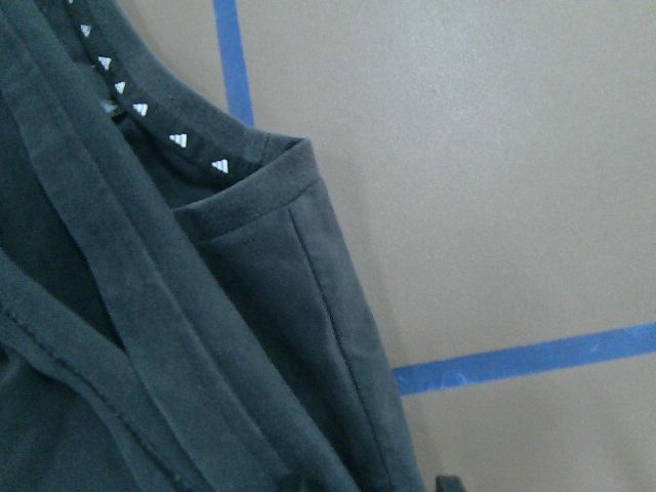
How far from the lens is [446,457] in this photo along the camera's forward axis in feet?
0.52

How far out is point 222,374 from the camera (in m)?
0.15

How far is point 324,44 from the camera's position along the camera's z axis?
0.20m

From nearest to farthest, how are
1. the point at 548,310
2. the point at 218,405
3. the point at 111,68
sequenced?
the point at 218,405, the point at 548,310, the point at 111,68

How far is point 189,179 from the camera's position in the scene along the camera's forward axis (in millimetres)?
184

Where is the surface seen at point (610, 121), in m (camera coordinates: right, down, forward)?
(0.108, -0.047, 0.181)

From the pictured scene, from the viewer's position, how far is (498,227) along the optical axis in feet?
0.57

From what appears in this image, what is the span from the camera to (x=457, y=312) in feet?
0.55

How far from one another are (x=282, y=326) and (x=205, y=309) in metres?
0.03

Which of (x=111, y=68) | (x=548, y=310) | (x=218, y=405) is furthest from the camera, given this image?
(x=111, y=68)

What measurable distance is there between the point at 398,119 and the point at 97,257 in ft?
0.40

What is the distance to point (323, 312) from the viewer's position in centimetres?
15.9

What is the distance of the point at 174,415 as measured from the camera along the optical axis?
14.9cm

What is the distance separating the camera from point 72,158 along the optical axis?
0.573 feet

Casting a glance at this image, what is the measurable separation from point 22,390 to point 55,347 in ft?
0.07

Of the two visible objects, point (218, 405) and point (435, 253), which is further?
point (435, 253)

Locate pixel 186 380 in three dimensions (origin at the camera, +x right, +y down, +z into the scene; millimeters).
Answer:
(-45, 43, 150)

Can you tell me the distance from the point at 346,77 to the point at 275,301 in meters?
0.10

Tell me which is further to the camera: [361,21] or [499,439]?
[361,21]

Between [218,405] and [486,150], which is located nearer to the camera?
[218,405]

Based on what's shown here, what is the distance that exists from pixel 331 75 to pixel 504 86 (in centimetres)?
6.9

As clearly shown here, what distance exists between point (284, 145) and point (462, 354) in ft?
0.33

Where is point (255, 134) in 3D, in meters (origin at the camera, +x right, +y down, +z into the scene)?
(-0.028, -0.042, 0.181)
